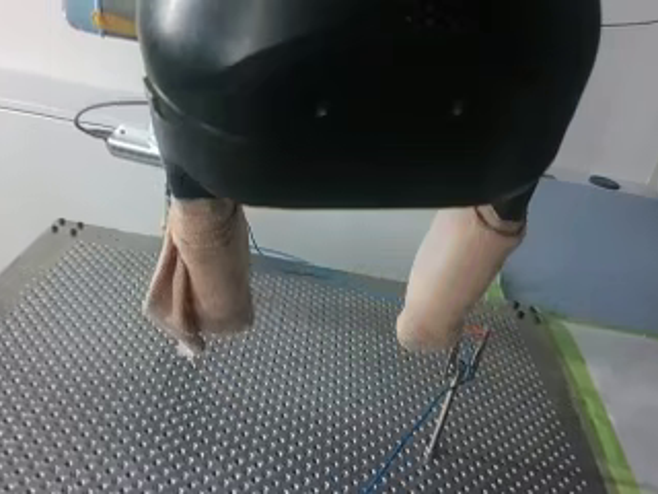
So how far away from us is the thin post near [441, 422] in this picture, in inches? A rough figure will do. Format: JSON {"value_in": 27}
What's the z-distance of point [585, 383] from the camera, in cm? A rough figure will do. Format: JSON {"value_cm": 89}
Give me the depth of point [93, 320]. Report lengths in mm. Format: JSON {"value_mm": 793}
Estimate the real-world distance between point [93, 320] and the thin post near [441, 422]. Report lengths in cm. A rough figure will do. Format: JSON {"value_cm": 45}
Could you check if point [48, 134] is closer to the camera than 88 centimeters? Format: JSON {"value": false}
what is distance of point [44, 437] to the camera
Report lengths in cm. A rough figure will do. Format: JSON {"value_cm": 61}
